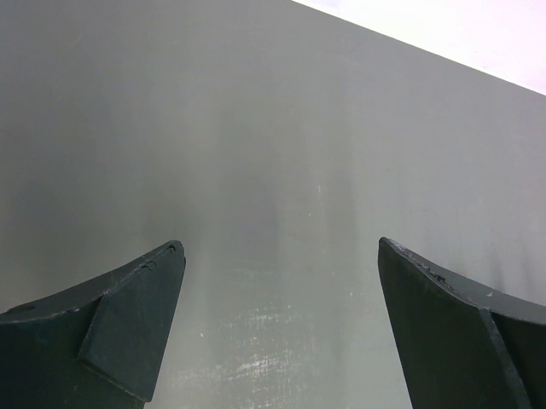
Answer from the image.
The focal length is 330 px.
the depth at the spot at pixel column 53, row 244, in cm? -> about 18.7 cm
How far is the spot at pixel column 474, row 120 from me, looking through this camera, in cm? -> about 39.1 cm
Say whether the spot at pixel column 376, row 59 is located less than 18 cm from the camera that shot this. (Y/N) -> N
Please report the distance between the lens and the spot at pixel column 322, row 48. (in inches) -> about 11.9 in
